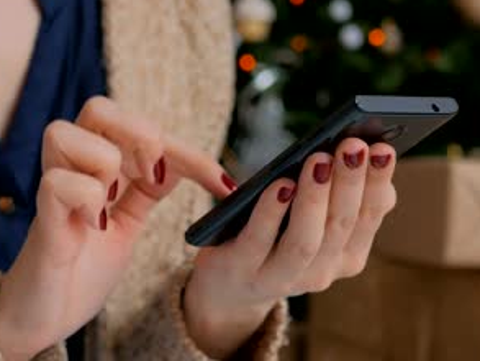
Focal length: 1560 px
**How much more distant than the black phone case seen at 326,138 is pixel 472,230? Round it.**
68 cm

**For my depth test, please say which of pixel 253,269 and pixel 23,82 is the farther object.**
Pixel 23,82

**How far back from the lens is pixel 333,205? Round it.**
73 cm

**Straight-line distance, pixel 472,230 to the black phone case seen at 326,138? Round it.**
71 cm

**how far is it pixel 333,205 to pixel 253,269
Round it.**
6 cm

